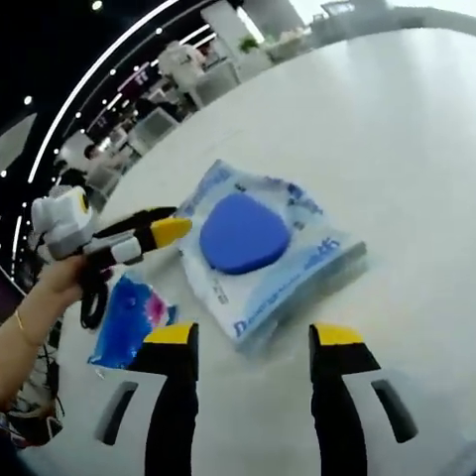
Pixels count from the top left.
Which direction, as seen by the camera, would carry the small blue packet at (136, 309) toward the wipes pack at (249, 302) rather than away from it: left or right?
Right

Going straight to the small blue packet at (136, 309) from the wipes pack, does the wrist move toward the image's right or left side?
Left

